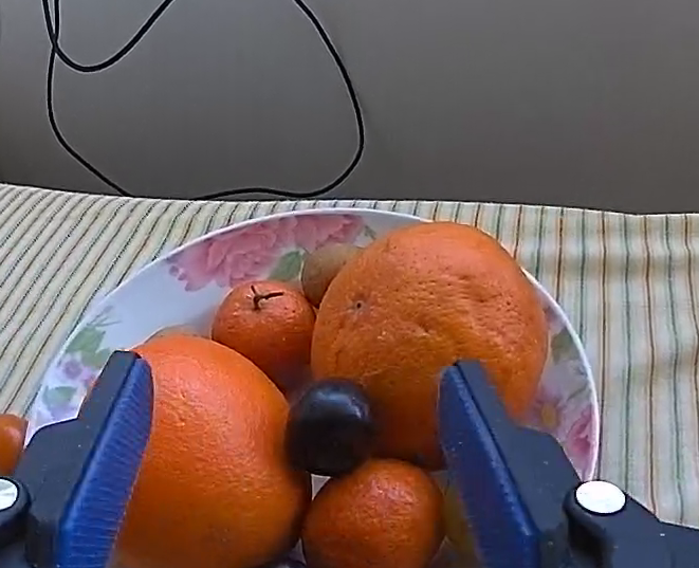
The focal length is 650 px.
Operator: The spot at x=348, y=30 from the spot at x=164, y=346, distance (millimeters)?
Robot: Approximately 331 mm.
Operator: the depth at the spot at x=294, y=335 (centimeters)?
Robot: Around 21.3 cm.
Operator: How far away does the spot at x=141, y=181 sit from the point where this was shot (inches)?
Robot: 22.8 in, roughly.
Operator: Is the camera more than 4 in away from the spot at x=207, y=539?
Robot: Yes.
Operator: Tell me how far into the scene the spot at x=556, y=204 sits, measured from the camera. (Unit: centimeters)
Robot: It's about 49.8 cm away.
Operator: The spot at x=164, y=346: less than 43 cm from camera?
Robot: Yes.
